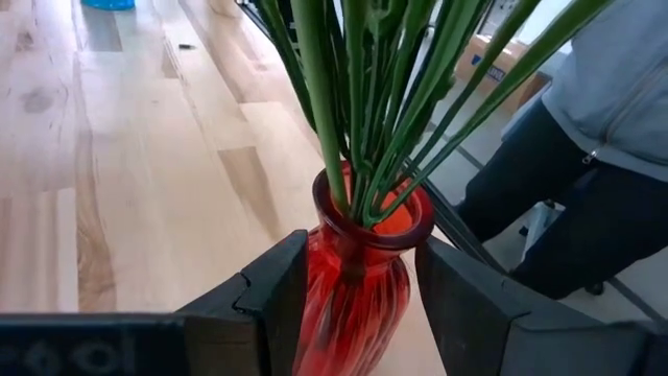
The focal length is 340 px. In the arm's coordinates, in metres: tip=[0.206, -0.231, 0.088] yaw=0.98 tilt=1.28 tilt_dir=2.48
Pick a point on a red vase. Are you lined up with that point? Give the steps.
Red vase: pixel (359, 277)
Spot straight below the gripper: (367, 249)
Gap right in the image: about -0.002 m
Gap up in the image: about -0.008 m
Image right, in the arm's axes = (cos(yaw), sin(yaw)) = (cos(0.98), sin(0.98)) = (0.557, 0.830)
Image up, in the arm's axes = (-sin(yaw), cos(yaw)) = (-0.830, 0.557)
Move = gap right * image right + gap up * image up = -0.002 * (0.557, 0.830) + (-0.008) * (-0.830, 0.557) = (0.006, -0.006) m
New position = tip + move = (0.206, -0.231) + (0.006, -0.006) = (0.212, -0.237) m
Length of the move = sqrt(0.006^2 + (-0.006)^2) = 0.008 m
Lined up (within 0.02 m)? 0.008 < 0.02, so yes
